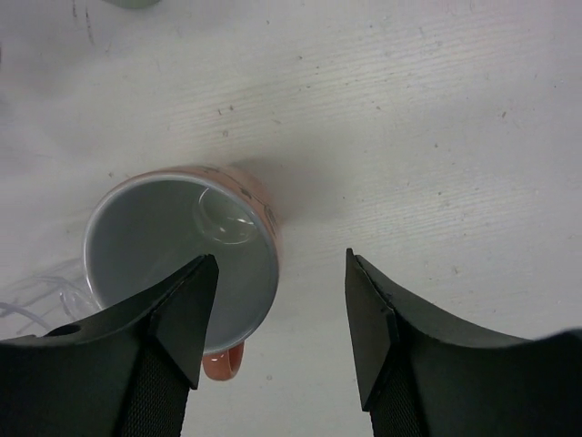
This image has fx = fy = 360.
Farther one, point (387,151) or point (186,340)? point (387,151)
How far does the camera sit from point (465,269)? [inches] 9.7
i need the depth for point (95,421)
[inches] 2.6
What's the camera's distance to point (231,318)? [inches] 6.5
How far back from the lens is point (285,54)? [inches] 8.4
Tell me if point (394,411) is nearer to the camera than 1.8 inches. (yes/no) no
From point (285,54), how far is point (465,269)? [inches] 7.3
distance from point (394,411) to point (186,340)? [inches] 2.6
